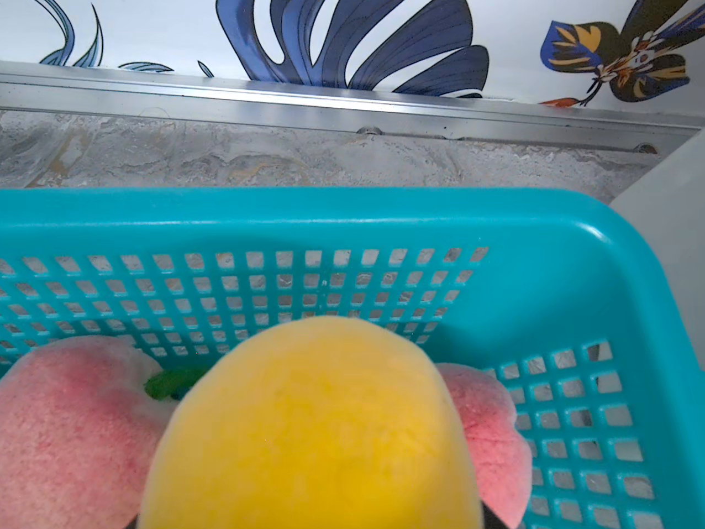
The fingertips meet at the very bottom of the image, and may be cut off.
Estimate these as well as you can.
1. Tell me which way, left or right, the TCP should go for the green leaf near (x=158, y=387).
Left, I think.
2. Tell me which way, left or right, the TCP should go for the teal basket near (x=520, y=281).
Right, I think.
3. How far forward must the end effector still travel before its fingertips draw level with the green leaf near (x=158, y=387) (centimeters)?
Around 5.9 cm to go.
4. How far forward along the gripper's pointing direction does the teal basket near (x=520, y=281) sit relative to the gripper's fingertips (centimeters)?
Roughly 7.5 cm.
